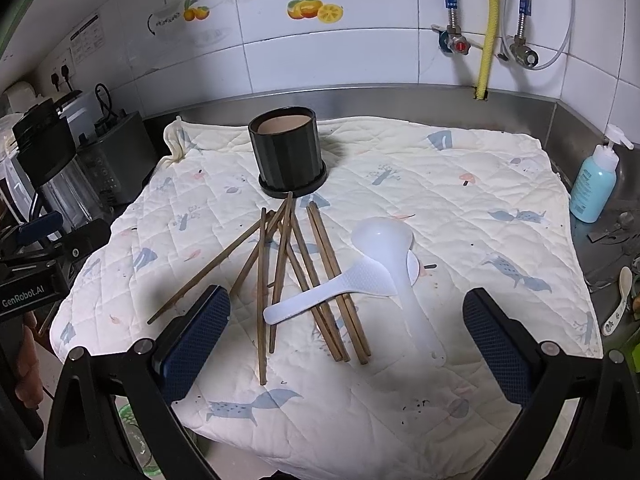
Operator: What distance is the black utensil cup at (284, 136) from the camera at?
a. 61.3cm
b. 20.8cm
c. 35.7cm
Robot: c
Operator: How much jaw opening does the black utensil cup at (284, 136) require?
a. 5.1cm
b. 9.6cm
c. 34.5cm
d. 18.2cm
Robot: b
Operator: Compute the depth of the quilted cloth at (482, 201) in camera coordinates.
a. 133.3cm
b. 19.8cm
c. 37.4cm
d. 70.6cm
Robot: c
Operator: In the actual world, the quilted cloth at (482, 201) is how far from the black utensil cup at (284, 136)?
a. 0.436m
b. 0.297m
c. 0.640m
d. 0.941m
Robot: b
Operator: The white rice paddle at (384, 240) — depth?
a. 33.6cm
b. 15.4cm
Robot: a
